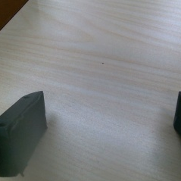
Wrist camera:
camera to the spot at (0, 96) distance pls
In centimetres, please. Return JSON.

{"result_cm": 12.0}

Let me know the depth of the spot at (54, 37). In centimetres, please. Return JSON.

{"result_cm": 14.5}

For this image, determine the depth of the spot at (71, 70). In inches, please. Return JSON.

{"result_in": 5.0}

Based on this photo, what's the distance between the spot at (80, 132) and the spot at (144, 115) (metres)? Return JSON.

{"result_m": 0.043}

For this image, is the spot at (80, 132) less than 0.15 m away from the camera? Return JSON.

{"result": true}

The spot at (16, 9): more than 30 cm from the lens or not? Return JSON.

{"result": false}

